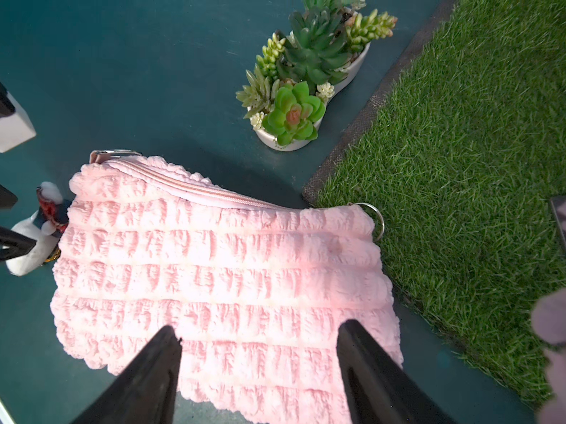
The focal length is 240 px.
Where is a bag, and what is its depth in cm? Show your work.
Position in the image: (183, 253)
Edges: (61, 256), (399, 338)
Apparent span = √((399 - 61)² + (338 - 256)²) = 348 px
Actual span ≈ 28.8 cm
Distance from the camera = focal length × actual span / apparent span = 240 × 28.8 / 348 = 19.9 cm
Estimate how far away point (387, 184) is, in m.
0.255
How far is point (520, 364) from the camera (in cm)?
21.3
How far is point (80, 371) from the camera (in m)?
0.261
